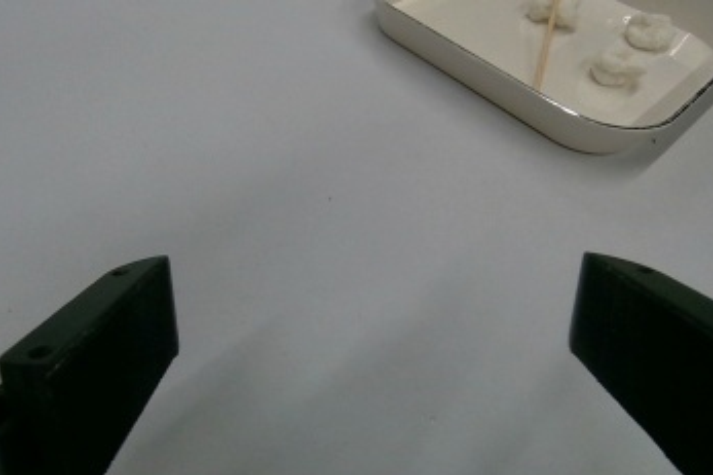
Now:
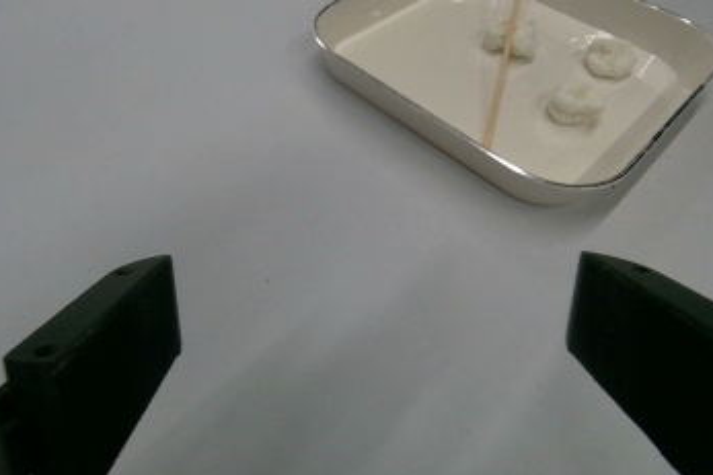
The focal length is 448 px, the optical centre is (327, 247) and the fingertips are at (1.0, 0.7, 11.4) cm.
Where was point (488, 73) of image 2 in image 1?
[532, 40]
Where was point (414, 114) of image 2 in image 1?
[466, 62]
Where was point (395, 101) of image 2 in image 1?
[450, 50]
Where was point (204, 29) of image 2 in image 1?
out of view
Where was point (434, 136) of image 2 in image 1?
[486, 85]
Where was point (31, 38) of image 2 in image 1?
out of view
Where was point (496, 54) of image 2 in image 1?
[540, 24]
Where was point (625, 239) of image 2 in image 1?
[666, 190]
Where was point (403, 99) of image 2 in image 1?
[457, 47]
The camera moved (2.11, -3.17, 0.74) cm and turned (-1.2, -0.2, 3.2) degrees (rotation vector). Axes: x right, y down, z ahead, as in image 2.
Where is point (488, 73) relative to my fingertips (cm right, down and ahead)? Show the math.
Match in image 1: (532, 40)
Lens distortion: small
Without the rotation = (532, 40) rotated by (1.2, 0.2, -3.2) degrees = (524, 17)
Parallax in y = 17 - 73 = -56 px
Pixels from centre = 17 - 247 = -230 px
Depth = (focal length · move down - pixels from centre · move ahead) / parallax = (448 · (-3.17) - (-230) · 0.74) / (-56) = (-1420.16 - (-170.2)) / (-56) = -1249.96 / (-56) = 22.3 cm
Right of the camera = (x - centre x) · depth / focal length = (488 - 327) · 22.3 / 448 = 8.0 cm
Down from the camera = (y - centre y) · depth / focal length = (73 - 247) · 22.3 / 448 = -8.7 cm
Offset = (right, down, depth) - fingertips = (8.0, -8.7, 22.3) - (1.0, 0.7, 11.4) = (7.0, -9.4, 10.9) cm
Would the fingertips close on that exact spot? no
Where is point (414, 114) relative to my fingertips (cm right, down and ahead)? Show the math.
Match in image 1: (466, 62)
Lens distortion: small
Without the rotation = (466, 62) rotated by (1.2, 0.2, -3.2) degrees = (458, 43)
Parallax in y = 43 - 114 = -71 px
Pixels from centre = 43 - 247 = -204 px
Depth = (focal length · move down - pixels from centre · move ahead) / parallax = (448 · (-3.17) - (-204) · 0.74) / (-71) = (-1420.16 - (-150.96)) / (-71) = -1269.2 / (-71) = 17.9 cm
Right of the camera = (x - centre x) · depth / focal length = (414 - 327) · 17.9 / 448 = 3.5 cm
Down from the camera = (y - centre y) · depth / focal length = (114 - 247) · 17.9 / 448 = -5.3 cm
Offset = (right, down, depth) - fingertips = (3.5, -5.3, 17.9) - (1.0, 0.7, 11.4) = (2.5, -6.0, 6.5) cm
Would the fingertips close on that exact spot? no
